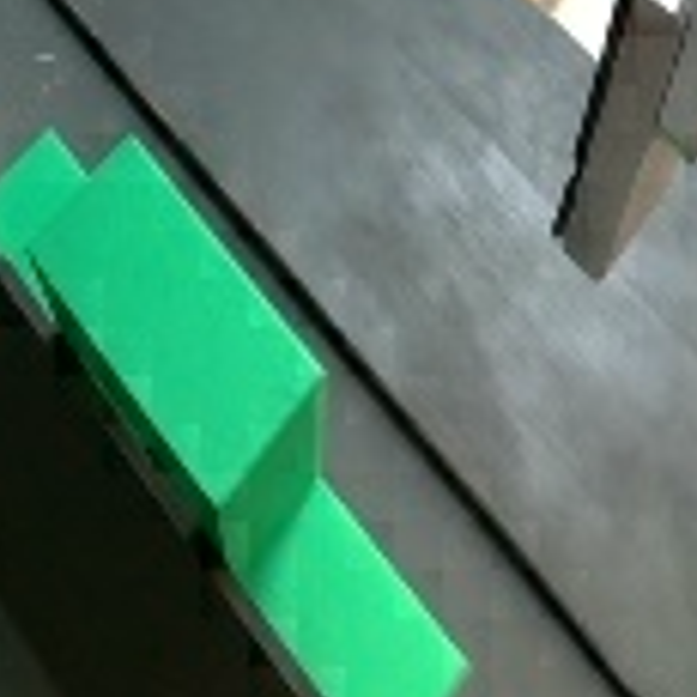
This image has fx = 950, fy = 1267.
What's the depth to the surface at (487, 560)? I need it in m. About 0.422 m.
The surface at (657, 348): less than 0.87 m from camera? Yes.
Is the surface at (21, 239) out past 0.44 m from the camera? No.
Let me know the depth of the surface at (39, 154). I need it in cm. I'd say 26.8 cm.
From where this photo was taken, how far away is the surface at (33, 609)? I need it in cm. The depth is 23.6 cm.
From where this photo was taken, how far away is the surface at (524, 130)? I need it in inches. About 19.7 in.
